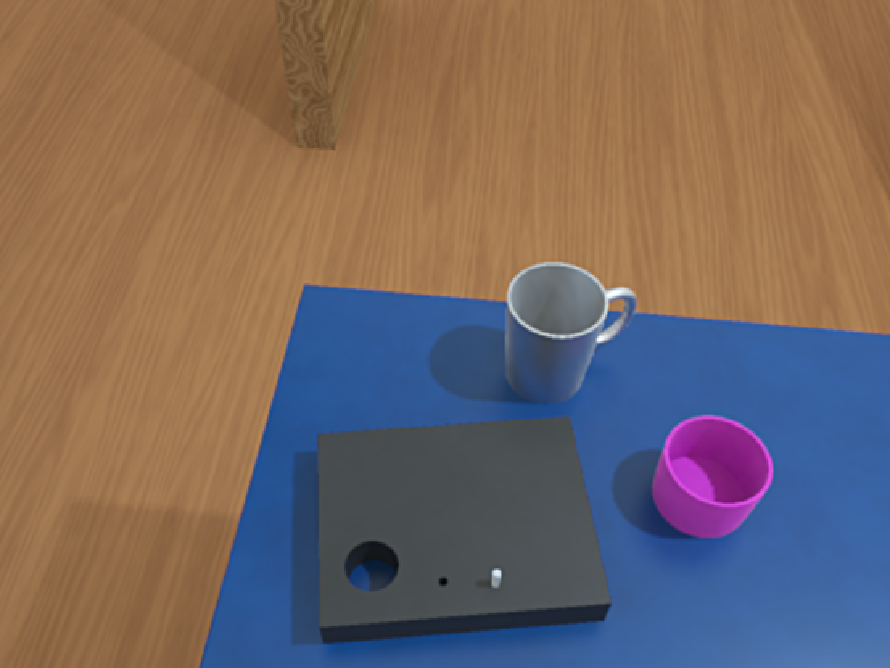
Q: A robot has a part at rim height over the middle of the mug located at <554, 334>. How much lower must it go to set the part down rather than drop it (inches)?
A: 3.7 in
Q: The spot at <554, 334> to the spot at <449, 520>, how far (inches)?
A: 8.5 in
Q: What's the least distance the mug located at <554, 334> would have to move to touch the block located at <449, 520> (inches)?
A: 1.3 in
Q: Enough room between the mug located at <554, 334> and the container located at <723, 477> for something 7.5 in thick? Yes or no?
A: no
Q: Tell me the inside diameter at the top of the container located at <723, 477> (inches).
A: 2.9 in
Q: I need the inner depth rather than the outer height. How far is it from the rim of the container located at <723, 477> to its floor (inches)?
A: 2.1 in
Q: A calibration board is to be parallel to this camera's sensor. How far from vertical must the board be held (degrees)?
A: 50°
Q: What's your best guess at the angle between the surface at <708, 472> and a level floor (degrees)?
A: 0°
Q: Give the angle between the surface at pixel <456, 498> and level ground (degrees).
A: 0°
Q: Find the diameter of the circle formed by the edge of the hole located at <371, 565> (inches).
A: 1.5 in
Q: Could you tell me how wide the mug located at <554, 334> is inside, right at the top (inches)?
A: 3.0 in
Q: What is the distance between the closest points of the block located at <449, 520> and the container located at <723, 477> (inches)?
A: 2.3 in
